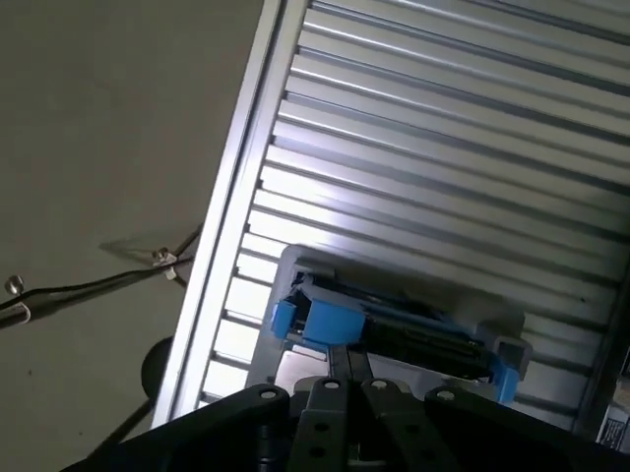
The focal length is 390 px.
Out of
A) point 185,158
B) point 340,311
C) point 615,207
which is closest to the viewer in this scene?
point 340,311

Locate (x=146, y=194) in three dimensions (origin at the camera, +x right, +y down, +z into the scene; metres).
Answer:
(-0.494, -0.139, 1.140)

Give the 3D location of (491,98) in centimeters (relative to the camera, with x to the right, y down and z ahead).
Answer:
(15.1, -12.2, 33.0)

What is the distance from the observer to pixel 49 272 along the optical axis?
1.168m

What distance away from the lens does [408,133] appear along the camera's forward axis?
0.334 m

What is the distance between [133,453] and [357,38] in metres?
0.341

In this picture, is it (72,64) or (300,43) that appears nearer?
(300,43)

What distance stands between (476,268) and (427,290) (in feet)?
0.153

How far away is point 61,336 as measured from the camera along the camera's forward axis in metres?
1.156

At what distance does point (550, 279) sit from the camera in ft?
1.098

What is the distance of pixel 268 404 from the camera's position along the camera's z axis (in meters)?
0.108

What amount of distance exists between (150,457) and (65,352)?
4.326 feet

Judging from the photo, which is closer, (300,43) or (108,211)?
(300,43)

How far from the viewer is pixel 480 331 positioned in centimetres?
32.2

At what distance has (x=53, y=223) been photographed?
1.166 m

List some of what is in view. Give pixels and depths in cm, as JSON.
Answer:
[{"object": "disk", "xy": [413, 328], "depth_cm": 19.6}]

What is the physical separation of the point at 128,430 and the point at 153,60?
1106 millimetres

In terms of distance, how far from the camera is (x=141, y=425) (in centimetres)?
117.8
